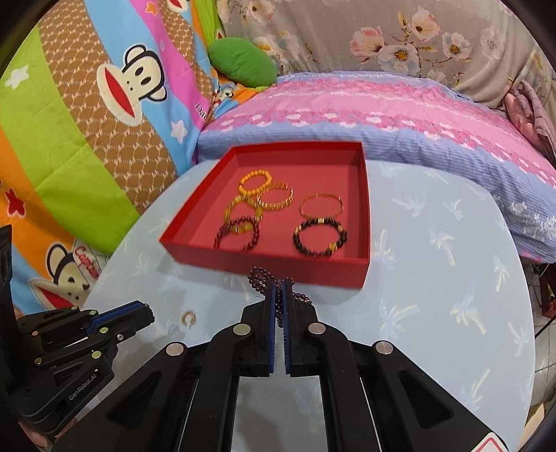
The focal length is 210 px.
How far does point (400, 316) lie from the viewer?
0.569 feet

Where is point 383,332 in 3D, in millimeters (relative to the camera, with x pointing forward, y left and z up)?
(168, -97, -92)

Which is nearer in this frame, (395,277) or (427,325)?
(427,325)

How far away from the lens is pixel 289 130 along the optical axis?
0.424m

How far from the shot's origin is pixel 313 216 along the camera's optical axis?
0.933 feet

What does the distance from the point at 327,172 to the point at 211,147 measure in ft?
1.073

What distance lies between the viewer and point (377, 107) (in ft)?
1.549

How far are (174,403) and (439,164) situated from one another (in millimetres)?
485

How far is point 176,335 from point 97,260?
286mm

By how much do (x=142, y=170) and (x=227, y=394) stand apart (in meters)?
0.455

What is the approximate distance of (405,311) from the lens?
0.175 m

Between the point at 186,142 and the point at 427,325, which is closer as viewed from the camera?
the point at 427,325

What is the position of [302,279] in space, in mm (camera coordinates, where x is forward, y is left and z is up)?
(213, -24, -46)

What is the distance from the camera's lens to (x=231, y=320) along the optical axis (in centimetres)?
20.8

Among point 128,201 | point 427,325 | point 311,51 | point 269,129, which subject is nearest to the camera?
point 427,325

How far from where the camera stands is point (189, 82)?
46.4cm

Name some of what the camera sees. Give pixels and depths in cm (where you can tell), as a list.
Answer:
- bright cartoon-monkey quilt [87,115]
- green cushion [243,63]: 68.0 cm
- orange bead bracelet [254,183]
- red tray [268,268]
- thin gold bangle [321,205]
- round pale-blue table [434,278]: 18.7 cm

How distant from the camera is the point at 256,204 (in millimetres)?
314
